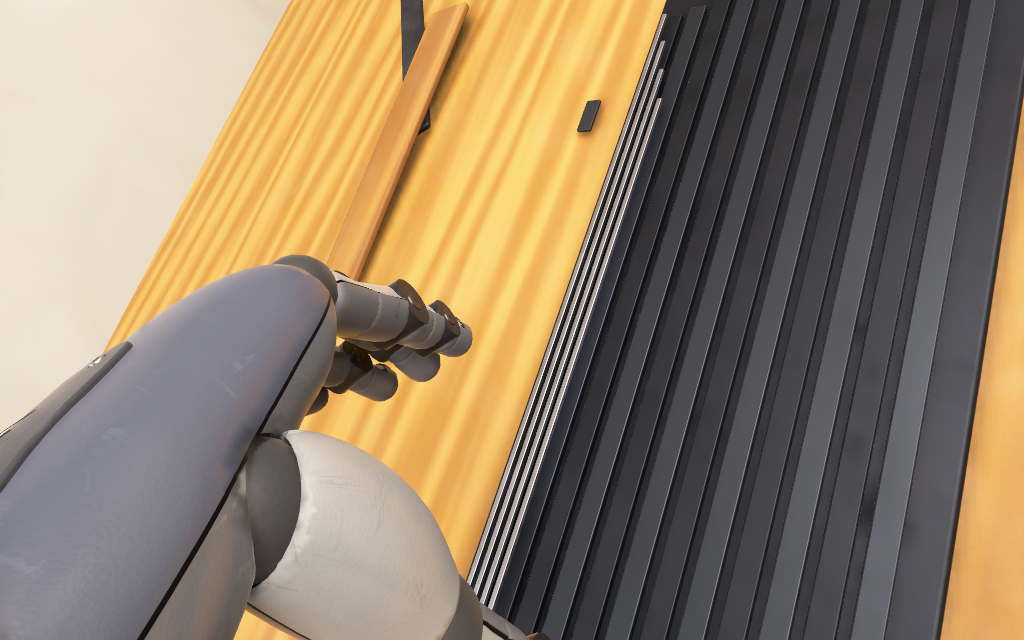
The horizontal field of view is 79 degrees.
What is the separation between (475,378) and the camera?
1.413 ft

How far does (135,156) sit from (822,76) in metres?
1.787

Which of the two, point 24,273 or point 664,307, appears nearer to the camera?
point 664,307

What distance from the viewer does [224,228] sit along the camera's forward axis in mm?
710

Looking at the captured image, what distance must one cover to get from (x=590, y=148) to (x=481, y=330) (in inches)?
6.24

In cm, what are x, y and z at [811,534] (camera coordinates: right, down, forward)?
(13.2, 9.5, 27.3)

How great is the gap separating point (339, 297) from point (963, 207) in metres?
0.303

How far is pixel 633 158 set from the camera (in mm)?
401

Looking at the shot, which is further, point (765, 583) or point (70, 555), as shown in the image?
point (765, 583)

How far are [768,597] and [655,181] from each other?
248 millimetres

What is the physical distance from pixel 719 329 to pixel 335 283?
0.813ft

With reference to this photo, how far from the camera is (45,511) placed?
0.069 metres

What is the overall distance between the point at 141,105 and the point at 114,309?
1.810 feet

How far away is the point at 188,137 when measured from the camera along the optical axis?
1.763 meters

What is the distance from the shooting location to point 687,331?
0.346m

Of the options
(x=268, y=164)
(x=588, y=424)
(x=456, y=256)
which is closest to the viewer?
(x=588, y=424)

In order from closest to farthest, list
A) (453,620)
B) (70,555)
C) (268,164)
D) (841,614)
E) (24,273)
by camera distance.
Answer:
1. (70,555)
2. (453,620)
3. (841,614)
4. (268,164)
5. (24,273)

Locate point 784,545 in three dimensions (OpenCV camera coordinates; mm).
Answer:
(122, 101, 276)

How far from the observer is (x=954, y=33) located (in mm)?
335

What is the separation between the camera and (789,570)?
271mm

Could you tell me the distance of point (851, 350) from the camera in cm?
29.7

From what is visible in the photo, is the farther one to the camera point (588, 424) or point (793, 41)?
point (793, 41)

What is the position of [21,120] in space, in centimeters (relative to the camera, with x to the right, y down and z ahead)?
(-115.6, -47.0, 145.8)
